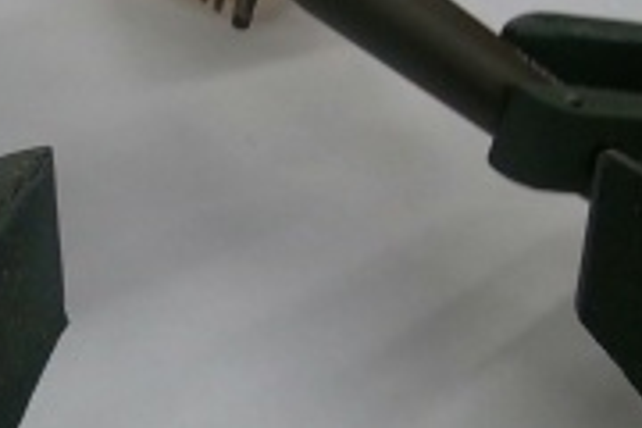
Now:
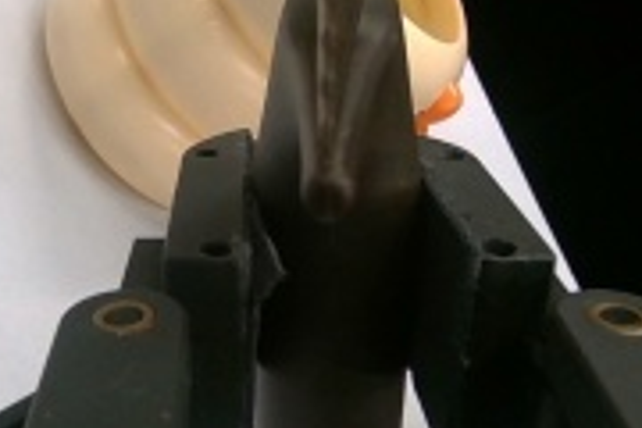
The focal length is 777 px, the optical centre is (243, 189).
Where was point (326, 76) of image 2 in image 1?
moved
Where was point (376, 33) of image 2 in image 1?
moved
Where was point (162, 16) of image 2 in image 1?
out of view
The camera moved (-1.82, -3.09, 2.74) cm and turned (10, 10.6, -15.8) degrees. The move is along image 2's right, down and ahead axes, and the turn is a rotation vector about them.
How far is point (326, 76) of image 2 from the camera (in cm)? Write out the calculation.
Same point in image 1: it moved, so can't triangulate
Depth by eye ≈ 7.8 cm
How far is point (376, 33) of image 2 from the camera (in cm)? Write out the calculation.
Same point in image 1: it moved, so can't triangulate
Depth by eye ≈ 7.8 cm
